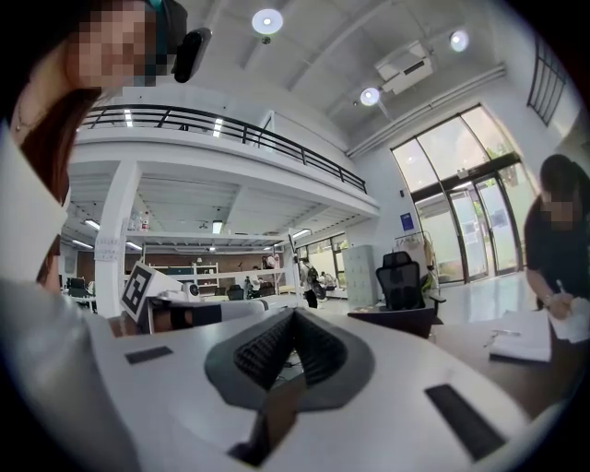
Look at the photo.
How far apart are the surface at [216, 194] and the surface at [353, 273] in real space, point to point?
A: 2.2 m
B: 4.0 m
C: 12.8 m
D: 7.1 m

B

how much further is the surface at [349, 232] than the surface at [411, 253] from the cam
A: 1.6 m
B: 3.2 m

A

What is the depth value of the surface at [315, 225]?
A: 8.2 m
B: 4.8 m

B

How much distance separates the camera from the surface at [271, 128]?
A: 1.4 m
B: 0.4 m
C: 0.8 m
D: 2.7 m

D

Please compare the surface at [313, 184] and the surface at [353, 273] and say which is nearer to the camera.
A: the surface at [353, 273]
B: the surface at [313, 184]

B

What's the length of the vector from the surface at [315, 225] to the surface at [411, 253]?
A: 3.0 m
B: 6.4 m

A

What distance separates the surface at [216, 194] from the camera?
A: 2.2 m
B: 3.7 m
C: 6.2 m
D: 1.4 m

A

